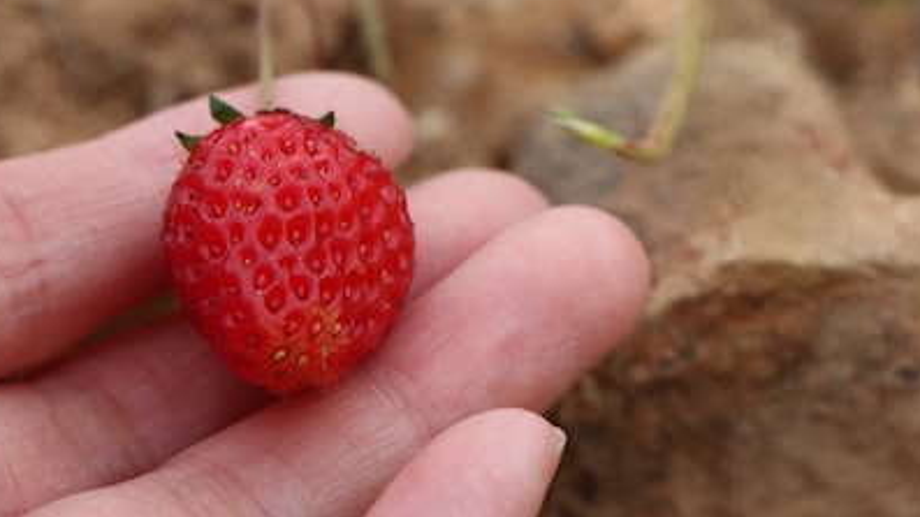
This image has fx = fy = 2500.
| the red strawberry at x=288, y=246 width across | 2 cm |
| distance camera to the red strawberry at x=288, y=246 | 19 cm |
